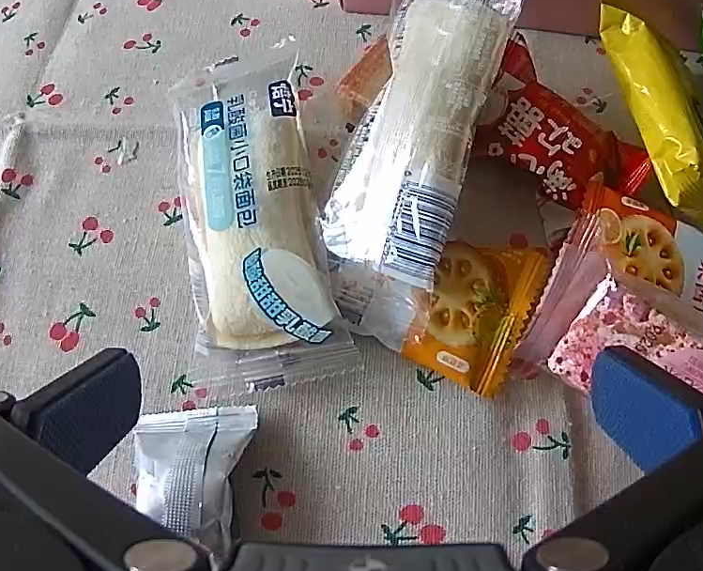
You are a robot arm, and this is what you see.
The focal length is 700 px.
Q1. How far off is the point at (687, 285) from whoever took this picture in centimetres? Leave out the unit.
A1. 21.6

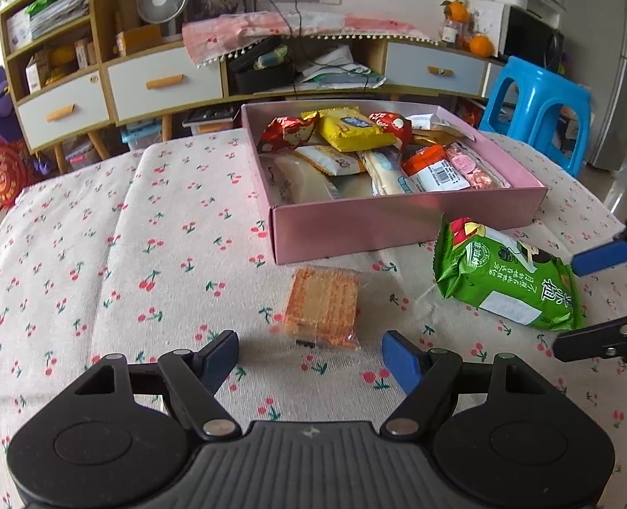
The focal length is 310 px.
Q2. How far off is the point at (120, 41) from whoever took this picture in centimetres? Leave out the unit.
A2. 64.0

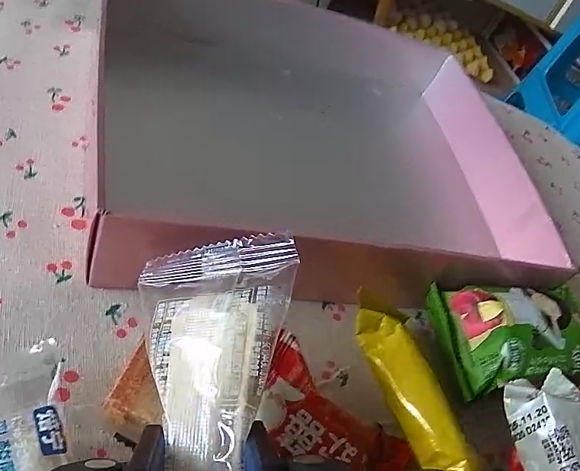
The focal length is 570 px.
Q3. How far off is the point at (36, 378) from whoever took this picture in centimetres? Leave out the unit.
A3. 17.0

